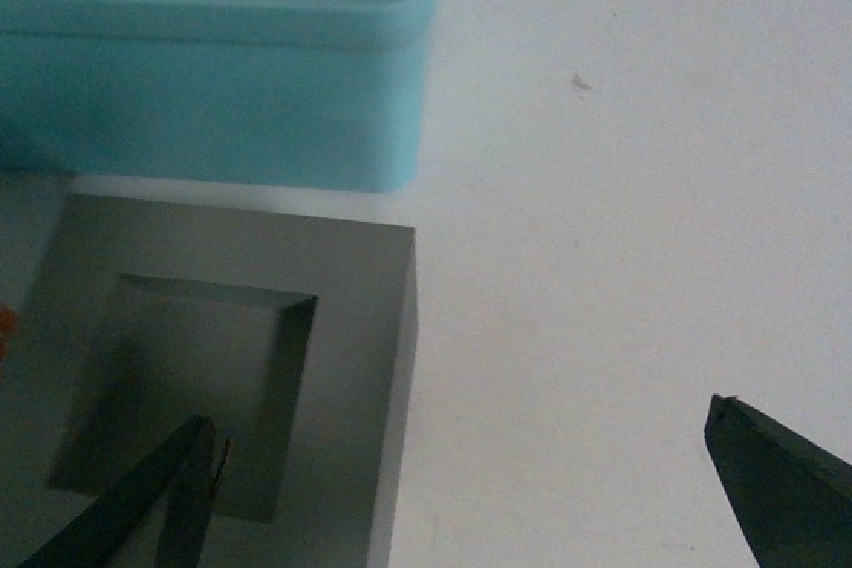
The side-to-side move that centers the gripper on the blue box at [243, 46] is 4.4 centimetres to the left.
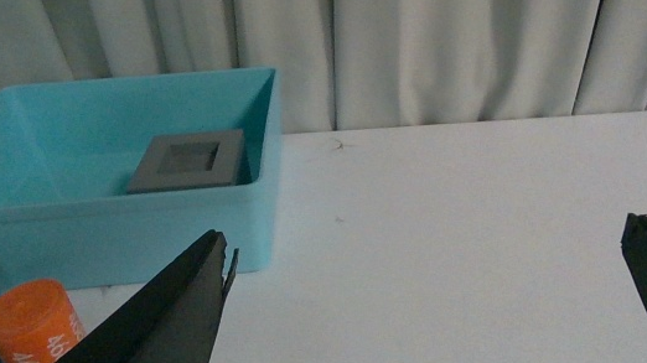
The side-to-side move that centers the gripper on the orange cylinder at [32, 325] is 21.3 centimetres to the left.
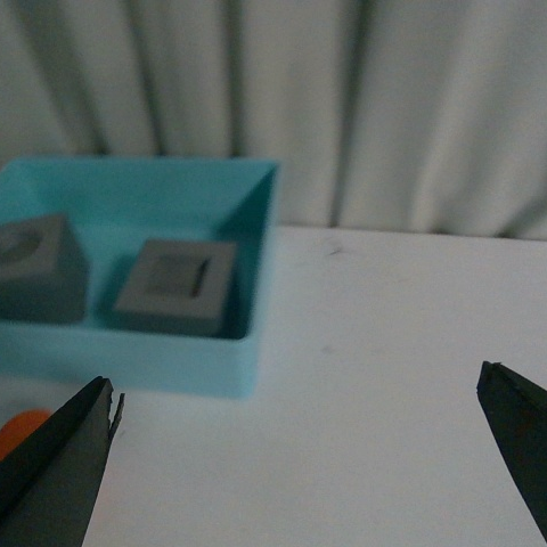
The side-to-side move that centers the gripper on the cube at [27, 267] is 20.1 centimetres to the left.
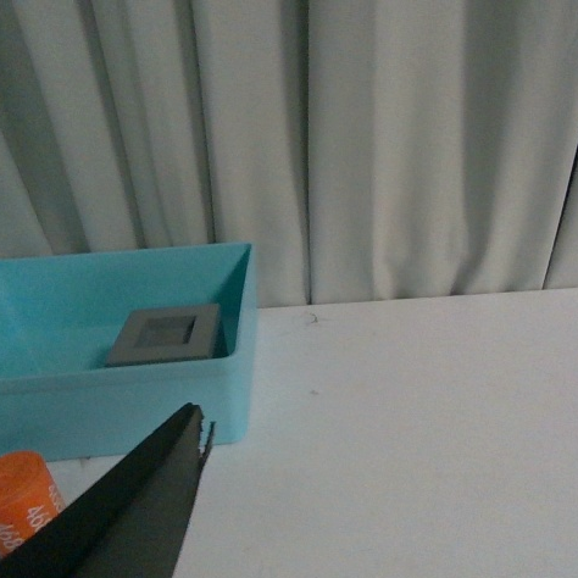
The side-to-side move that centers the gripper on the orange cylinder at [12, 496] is 21.3 centimetres to the left.
